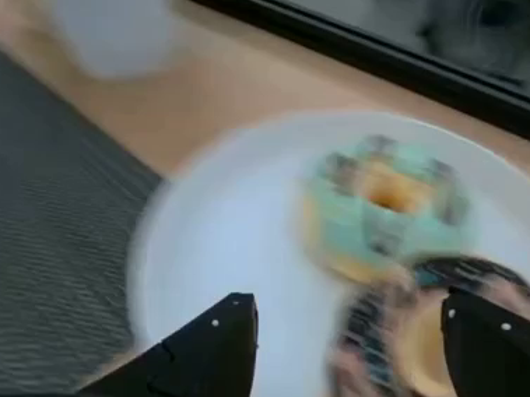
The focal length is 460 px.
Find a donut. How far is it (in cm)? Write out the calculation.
Pixel: (385, 203)
Endpoints: (303, 228), (458, 181)
Size in pixels = √((458 - 303)² + (228 - 181)²) = 162 px
True size ≈ 8.2 cm
Depth = focal length · true size / size in pixels = 460 · 8.2 / 162 = 23.3 cm
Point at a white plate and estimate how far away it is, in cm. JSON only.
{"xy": [217, 245], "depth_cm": 20.6}
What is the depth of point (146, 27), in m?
0.277
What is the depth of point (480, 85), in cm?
30.0
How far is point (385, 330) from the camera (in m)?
0.149
